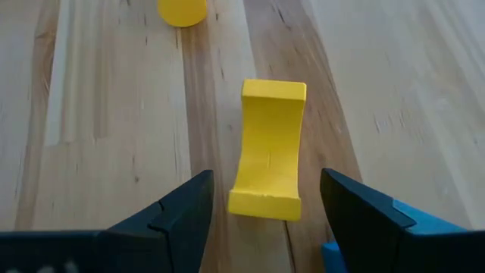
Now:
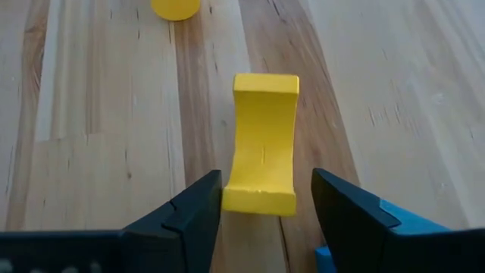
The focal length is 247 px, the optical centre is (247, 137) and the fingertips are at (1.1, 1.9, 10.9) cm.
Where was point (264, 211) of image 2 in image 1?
[270, 215]
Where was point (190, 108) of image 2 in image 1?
[197, 113]
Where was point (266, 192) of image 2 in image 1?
[272, 196]
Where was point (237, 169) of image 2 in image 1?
[243, 173]
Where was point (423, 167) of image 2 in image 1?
[427, 172]
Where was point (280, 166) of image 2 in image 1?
[285, 171]
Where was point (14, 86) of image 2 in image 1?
[24, 90]
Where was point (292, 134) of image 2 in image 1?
[298, 140]
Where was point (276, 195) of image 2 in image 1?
[282, 199]
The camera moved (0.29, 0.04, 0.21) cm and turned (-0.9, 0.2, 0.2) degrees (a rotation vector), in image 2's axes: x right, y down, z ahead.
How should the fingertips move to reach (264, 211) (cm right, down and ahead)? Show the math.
In image 1: (270, 215)
Lens distortion: small
With the camera's turn undone = (270, 215) rotated by (0.9, -0.2, -0.2) degrees = (269, 211)
Disparity in x = 269 − 264 = 5 px, too small to triangulate
Estimated depth ≈ 9.7 cm
Right of the camera = (x − centre x) × depth / focal length = (264 − 247) × 9.7 / 247 = 0.7 cm
Down from the camera = (y − centre y) × depth / focal length = (211 − 137) × 9.7 / 247 = 2.9 cm
From the fingertips = (right, down, depth) − fingertips = (0.7, 2.9, 9.7) − (1.1, 1.9, 10.9) = (-0.4, 1.0, -1.2) cm
Between the fingers? yes
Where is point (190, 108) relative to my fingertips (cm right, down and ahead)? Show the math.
In image 1: (197, 113)
Lens distortion: small
With the camera's turn undone = (197, 113) rotated by (0.9, -0.2, -0.2) degrees = (196, 109)
Disparity in x = 196 − 190 = 6 px, too small to triangulate
Estimated depth ≈ 14.1 cm
Right of the camera = (x − centre x) × depth / focal length = (190 − 247) × 14.1 / 247 = -3.3 cm
Down from the camera = (y − centre y) × depth / focal length = (108 − 137) × 14.1 / 247 = -1.7 cm
From the fingertips = (right, down, depth) − fingertips = (-3.3, -1.7, 14.1) − (1.1, 1.9, 10.9) = (-4.4, -3.6, 3.2) cm
Between the fingers? no
